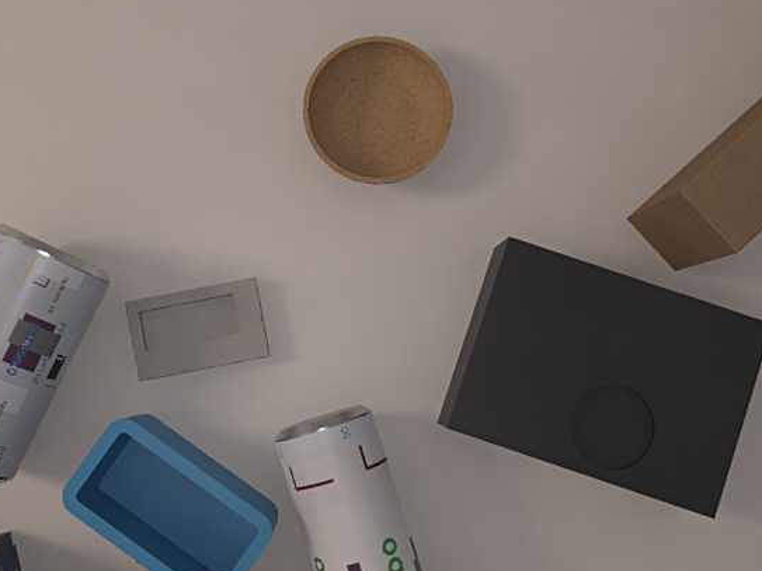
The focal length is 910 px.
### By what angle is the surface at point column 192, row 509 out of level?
About 0°

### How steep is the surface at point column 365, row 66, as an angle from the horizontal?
About 38°

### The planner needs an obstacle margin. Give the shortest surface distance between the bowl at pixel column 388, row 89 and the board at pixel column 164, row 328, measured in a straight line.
About 7.3 cm

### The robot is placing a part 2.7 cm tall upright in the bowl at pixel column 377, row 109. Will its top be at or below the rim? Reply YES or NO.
NO

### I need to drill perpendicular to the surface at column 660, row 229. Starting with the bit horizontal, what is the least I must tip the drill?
About 0°

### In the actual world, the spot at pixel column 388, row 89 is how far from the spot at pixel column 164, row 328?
About 18.4 cm

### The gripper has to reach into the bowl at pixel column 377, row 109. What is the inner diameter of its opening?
About 7.6 cm

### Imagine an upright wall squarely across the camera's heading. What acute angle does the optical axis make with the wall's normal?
About 84°

